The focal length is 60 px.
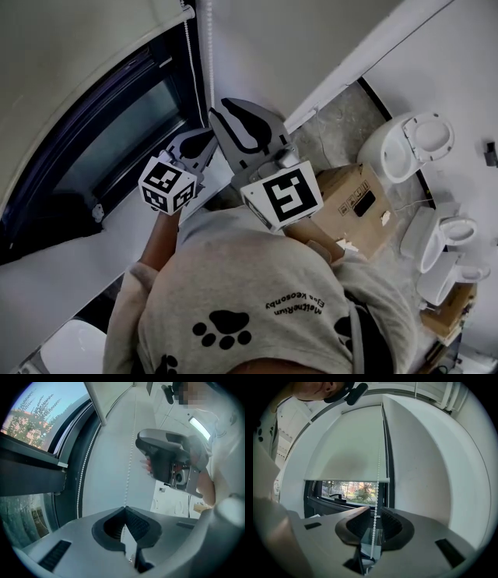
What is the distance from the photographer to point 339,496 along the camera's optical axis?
16.37 inches

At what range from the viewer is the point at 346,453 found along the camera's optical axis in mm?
314

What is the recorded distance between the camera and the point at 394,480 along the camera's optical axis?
0.846 ft

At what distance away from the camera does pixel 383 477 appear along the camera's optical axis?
10.20 inches

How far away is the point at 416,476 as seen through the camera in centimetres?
7.9

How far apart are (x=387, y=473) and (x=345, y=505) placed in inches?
15.05

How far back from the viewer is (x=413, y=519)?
54 millimetres

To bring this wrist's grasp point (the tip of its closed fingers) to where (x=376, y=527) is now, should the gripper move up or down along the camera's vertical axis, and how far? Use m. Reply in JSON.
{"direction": "down", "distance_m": 0.207}

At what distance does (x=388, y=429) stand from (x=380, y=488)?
41.4cm

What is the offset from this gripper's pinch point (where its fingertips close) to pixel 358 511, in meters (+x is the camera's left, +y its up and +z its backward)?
(0.018, 0.005, 0.029)

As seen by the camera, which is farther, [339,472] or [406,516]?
[339,472]

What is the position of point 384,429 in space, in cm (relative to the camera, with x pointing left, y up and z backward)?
(-6.4, 37.6, -34.9)

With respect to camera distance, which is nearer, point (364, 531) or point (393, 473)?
point (364, 531)

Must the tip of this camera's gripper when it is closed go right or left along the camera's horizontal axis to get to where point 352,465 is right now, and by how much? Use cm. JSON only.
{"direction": "left", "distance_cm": 11.6}

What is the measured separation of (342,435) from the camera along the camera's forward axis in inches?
14.29

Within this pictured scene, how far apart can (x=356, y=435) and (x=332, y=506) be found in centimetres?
51.3

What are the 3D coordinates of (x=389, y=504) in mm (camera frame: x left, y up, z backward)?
(-58, -108, -233)

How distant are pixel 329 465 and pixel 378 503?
1.245ft

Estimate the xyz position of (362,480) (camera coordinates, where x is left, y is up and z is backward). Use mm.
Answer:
(64, -6, -268)

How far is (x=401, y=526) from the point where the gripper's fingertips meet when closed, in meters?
0.069

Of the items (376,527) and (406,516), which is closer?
(406,516)

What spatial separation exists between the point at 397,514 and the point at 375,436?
1.376 ft

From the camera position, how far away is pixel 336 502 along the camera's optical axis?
39.9 centimetres

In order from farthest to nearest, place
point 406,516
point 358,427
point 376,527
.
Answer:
point 358,427, point 376,527, point 406,516

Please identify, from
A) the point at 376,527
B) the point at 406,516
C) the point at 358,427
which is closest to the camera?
the point at 406,516

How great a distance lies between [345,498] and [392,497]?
375 millimetres

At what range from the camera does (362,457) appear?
0.970ft
